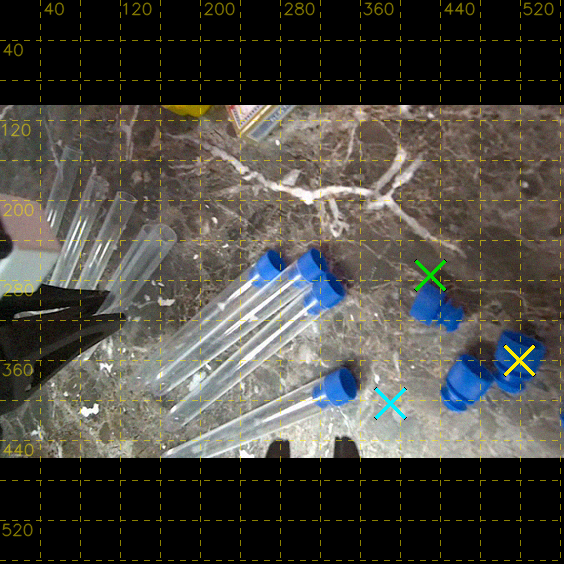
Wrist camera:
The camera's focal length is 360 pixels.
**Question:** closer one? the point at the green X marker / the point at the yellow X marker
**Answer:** the point at the yellow X marker

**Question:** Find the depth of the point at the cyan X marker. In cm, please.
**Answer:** 18 cm

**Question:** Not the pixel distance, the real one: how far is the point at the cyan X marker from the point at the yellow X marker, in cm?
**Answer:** 6 cm

